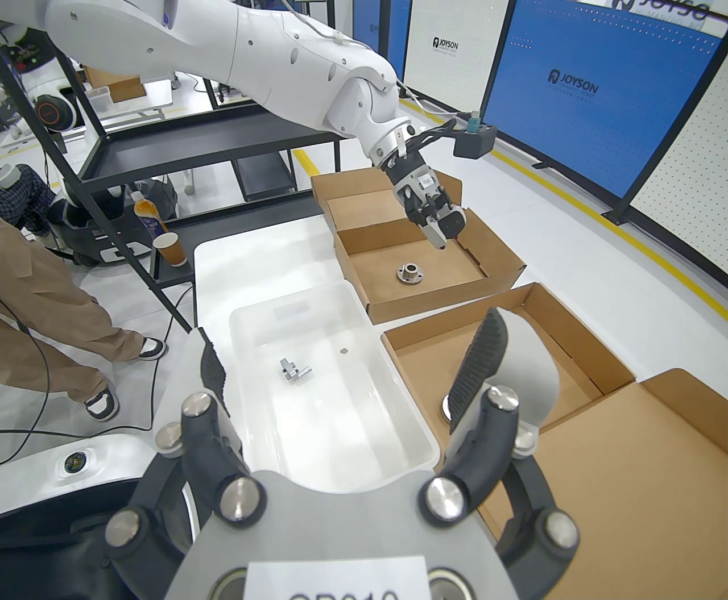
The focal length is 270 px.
(1) which one closer to camera, the spot at x=586, y=166 or the spot at x=632, y=251?
Solution: the spot at x=632, y=251
(2) How far away does the spot at x=216, y=29 sit from the point where this was shot?
Solution: roughly 298 mm
(3) depth from camera for the spot at x=610, y=494
Solution: roughly 270 mm
(4) Looking at this photo, what's the depth of the spot at x=321, y=80?
Solution: roughly 360 mm
(5) Which would the camera see as farther away: the spot at x=404, y=156 or the spot at x=596, y=273?
Solution: the spot at x=596, y=273
(6) Determine the distance from the spot at x=216, y=29 to the spot at x=404, y=156.
Solution: roughly 274 mm
(7) how far is the spot at x=596, y=273 from the spot at x=586, y=166 in real life
Solution: roughly 937 mm
